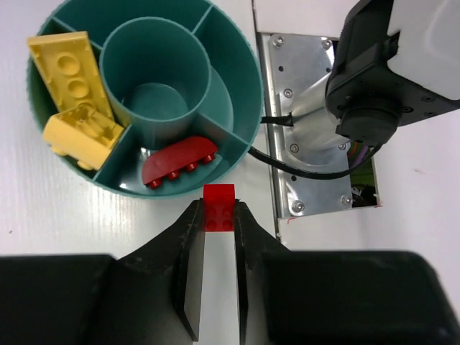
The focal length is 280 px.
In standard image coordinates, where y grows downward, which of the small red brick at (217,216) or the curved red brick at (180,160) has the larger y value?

The small red brick

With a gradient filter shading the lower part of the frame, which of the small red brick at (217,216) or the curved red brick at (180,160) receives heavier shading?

The small red brick

